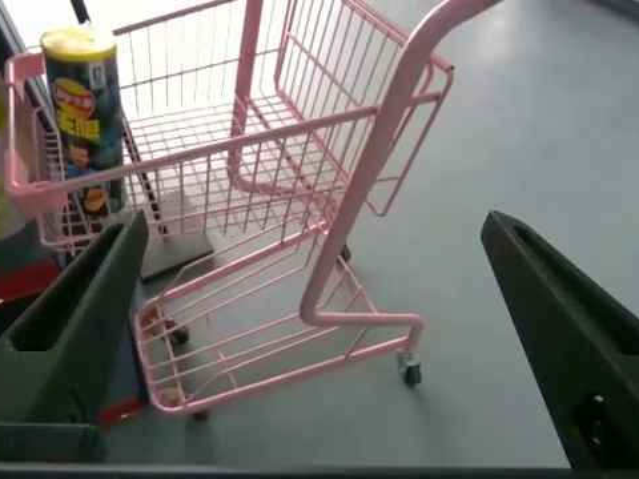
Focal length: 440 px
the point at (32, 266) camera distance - 0.58 m.
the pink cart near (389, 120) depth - 0.44 m.
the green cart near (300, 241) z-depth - Can't see any green cart.
